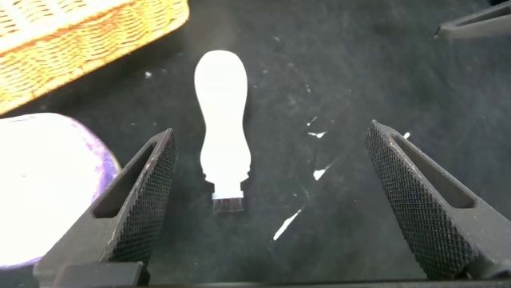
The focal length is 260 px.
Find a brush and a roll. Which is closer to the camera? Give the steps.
Brush: at (222, 120), depth ~ 23.1 cm
Roll: at (48, 184), depth ~ 10.6 cm
Comparison: 10.6 < 23.1
Answer: roll
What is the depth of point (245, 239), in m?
0.225
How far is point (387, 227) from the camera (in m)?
0.275
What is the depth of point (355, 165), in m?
0.286
